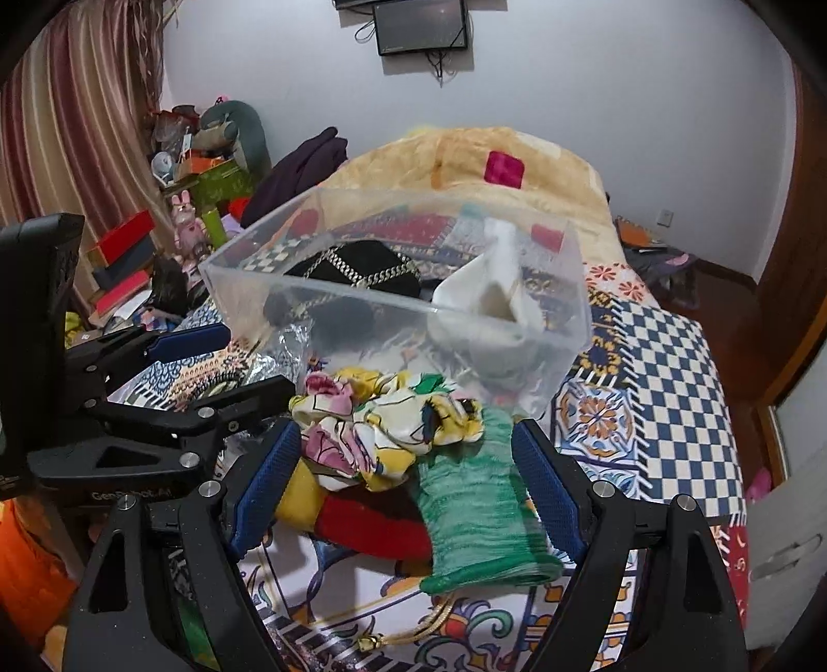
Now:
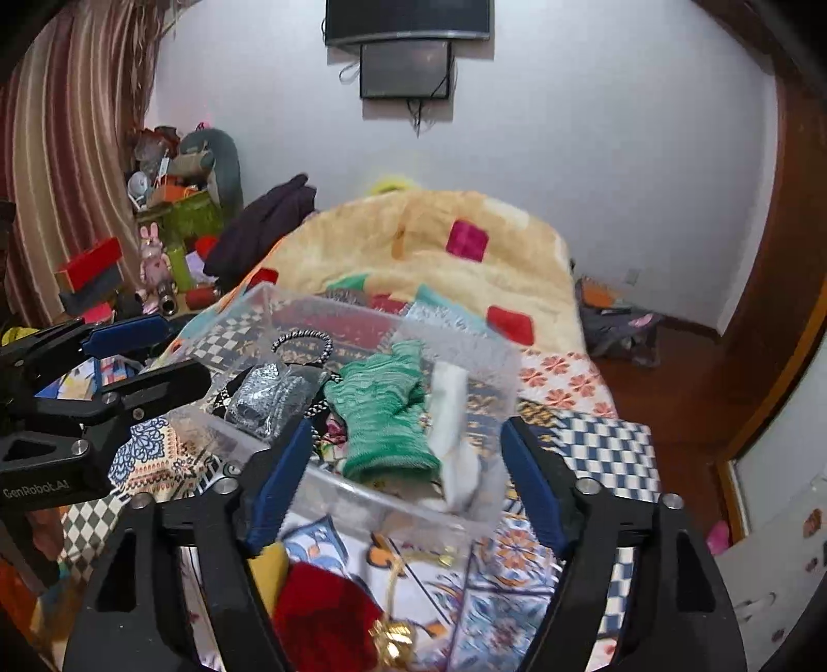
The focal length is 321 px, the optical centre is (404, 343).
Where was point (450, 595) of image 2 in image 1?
hidden
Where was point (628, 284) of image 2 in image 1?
[662, 226]
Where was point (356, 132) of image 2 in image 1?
[379, 88]
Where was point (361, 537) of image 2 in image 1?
hidden
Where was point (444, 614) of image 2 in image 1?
hidden
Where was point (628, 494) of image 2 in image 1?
[693, 376]
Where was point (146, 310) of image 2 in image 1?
[185, 270]
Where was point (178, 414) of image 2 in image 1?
[234, 294]
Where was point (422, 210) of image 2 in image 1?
[456, 144]
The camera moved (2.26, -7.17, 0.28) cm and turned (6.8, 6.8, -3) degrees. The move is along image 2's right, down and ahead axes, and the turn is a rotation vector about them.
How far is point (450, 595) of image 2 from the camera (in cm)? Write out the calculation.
Same point in image 1: hidden, so can't triangulate
Depth by eye ~ 15.9 cm
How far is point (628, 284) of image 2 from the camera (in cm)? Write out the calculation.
Same point in image 1: (662, 226)
Lens distortion: too large to triangulate
Depth by eye ~ 140.0 cm
